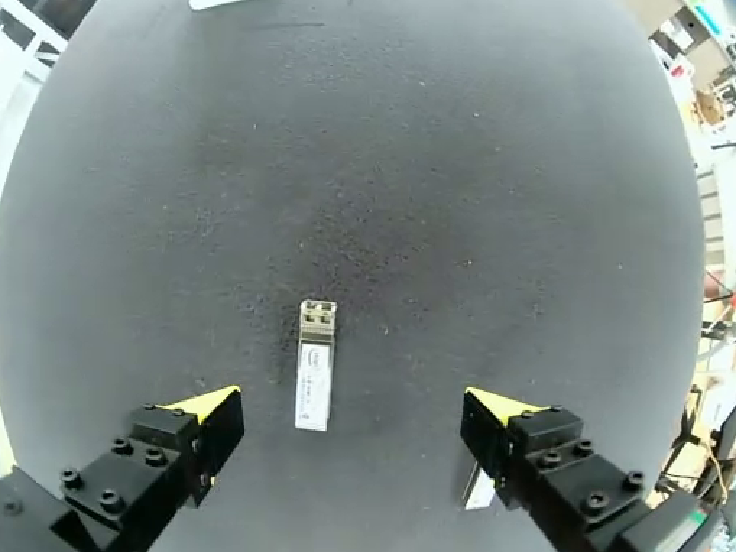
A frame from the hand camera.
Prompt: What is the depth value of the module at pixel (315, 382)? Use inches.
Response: 4.7 inches.

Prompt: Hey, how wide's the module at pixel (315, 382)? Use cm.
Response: 1.5 centimeters.

